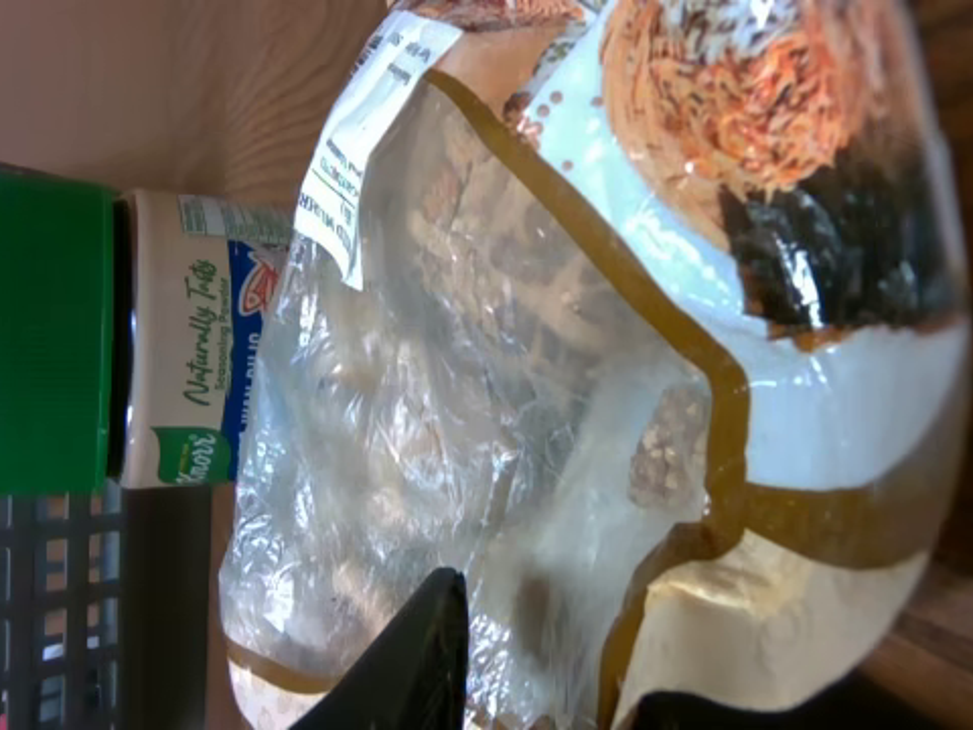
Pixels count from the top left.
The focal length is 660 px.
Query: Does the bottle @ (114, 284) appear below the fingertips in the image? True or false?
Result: false
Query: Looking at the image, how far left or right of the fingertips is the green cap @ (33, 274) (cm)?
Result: 10.3 cm to the left
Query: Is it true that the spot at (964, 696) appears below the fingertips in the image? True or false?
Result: true
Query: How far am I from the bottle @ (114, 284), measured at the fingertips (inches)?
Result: about 4.5 in
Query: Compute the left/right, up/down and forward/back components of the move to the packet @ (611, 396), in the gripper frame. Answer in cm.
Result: 1.0 cm to the right; 2.7 cm up; 1.4 cm forward
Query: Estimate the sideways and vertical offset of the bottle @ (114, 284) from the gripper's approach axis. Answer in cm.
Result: 9.3 cm to the left; 2.8 cm up
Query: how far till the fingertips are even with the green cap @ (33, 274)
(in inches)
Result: about 2.1 in
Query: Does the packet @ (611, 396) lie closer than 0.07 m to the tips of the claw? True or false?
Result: true
